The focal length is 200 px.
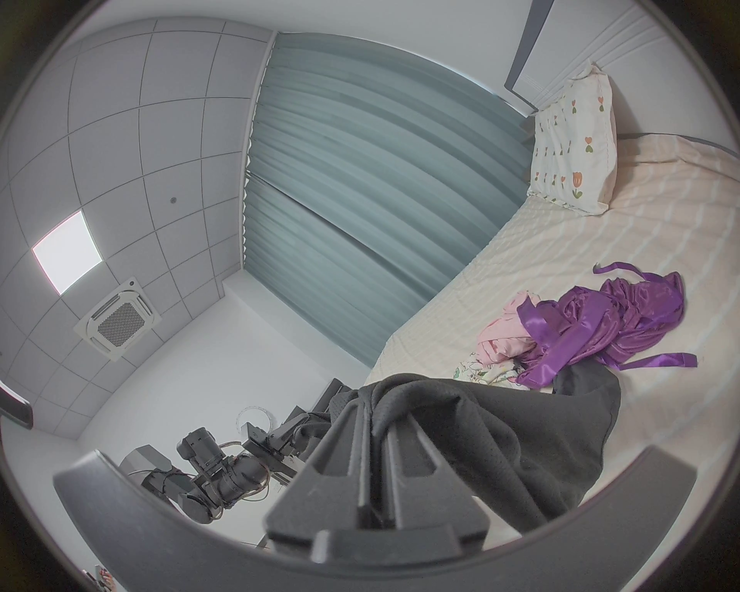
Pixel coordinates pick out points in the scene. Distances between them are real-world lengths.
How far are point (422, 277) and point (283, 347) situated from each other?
7.857 feet

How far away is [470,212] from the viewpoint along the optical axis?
132.0cm

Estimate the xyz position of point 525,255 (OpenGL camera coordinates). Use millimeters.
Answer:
(580, 150, -621)

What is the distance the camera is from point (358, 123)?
4.093 ft

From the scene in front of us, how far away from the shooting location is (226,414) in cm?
212.8

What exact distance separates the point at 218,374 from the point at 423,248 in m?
3.165

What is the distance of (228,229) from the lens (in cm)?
235.6

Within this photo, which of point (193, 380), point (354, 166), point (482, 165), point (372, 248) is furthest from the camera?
point (193, 380)

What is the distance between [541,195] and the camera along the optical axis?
687mm

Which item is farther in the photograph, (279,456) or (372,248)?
(372,248)

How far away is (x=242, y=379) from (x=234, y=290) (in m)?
1.405

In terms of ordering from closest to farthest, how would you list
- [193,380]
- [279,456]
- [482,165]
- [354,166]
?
[279,456] < [482,165] < [354,166] < [193,380]

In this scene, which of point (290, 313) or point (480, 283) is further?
point (290, 313)

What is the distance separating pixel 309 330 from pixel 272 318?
0.601 m

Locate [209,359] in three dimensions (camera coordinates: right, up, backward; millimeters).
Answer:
(-2402, -946, -2421)

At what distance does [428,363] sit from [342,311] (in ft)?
6.185

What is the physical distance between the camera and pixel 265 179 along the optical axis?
1.914 m

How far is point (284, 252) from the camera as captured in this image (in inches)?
96.81

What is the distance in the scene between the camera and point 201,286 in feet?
8.097

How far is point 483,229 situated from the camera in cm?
134.2

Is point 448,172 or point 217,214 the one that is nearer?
point 448,172

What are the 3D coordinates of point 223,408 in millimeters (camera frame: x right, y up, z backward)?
(-2019, -1548, -2154)

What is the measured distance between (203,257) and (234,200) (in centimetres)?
87.2
